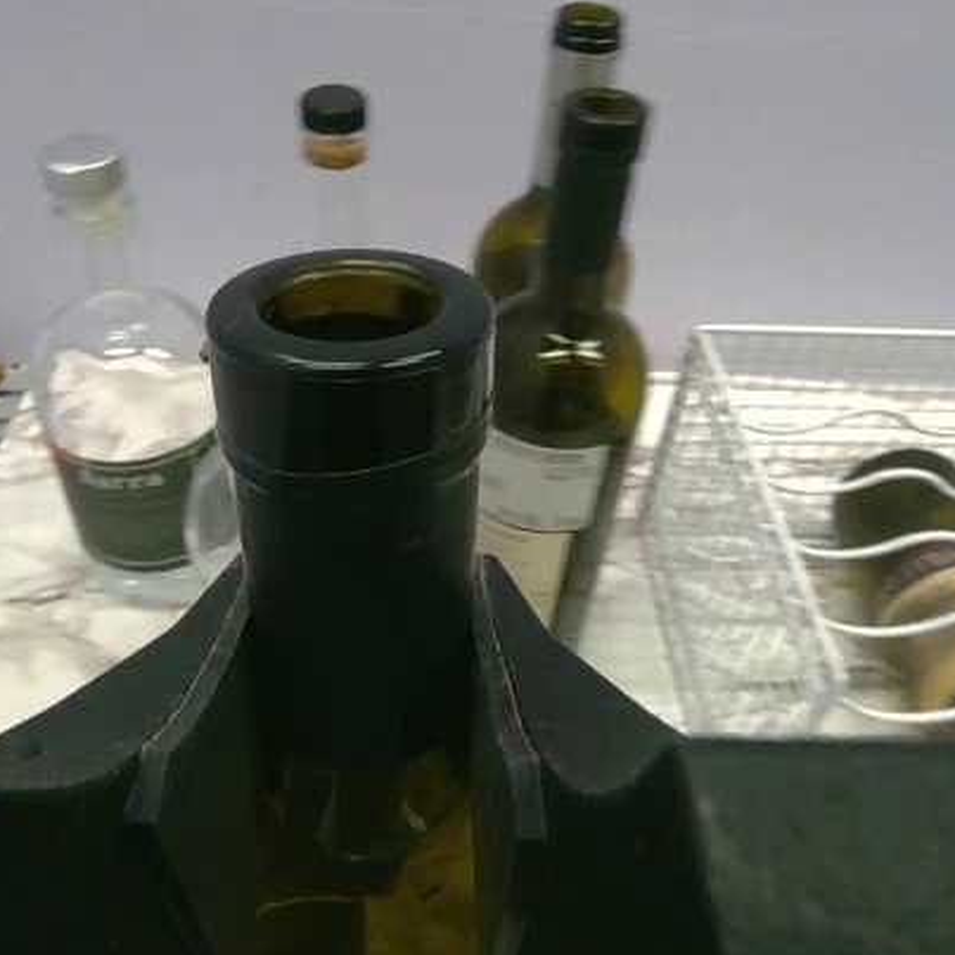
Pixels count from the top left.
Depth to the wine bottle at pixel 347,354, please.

roughly 84 mm

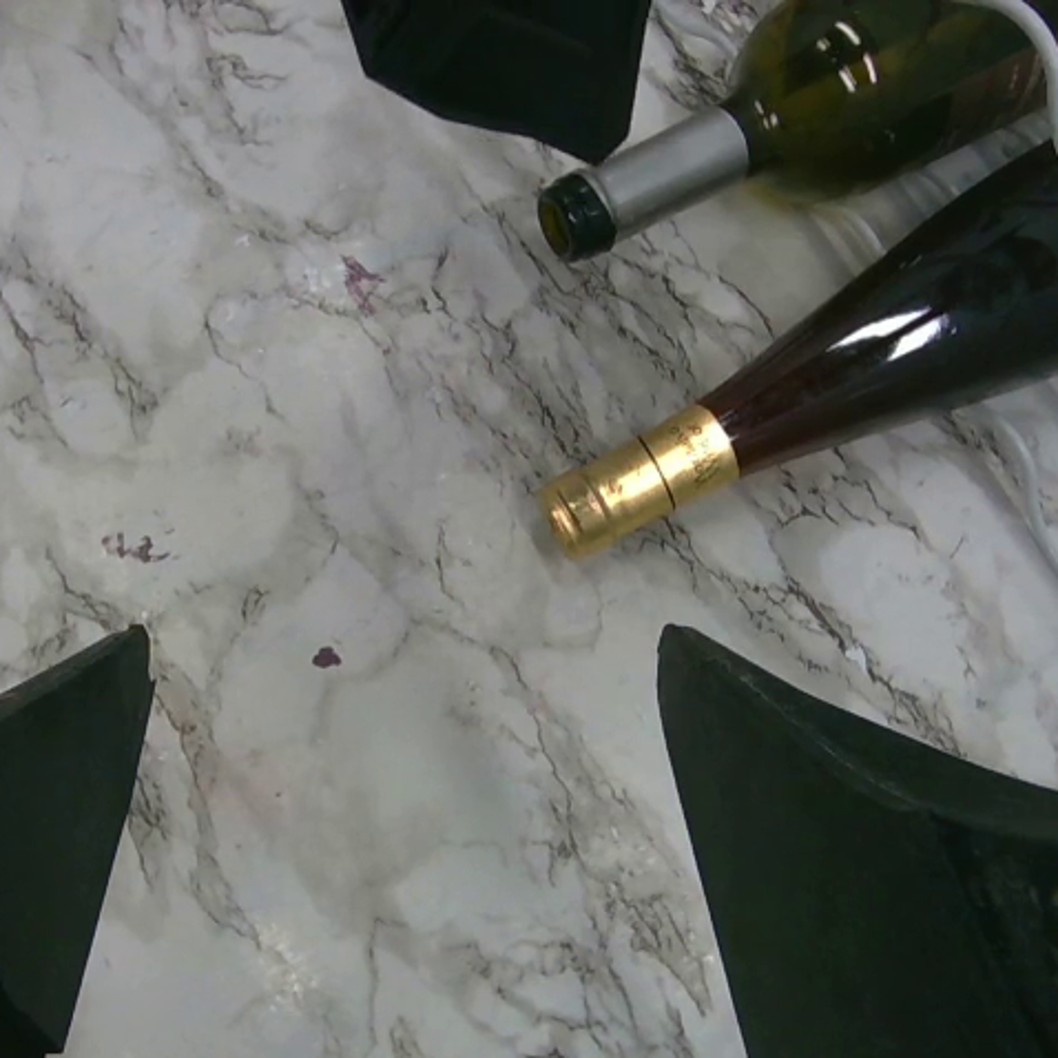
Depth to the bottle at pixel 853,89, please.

roughly 283 mm

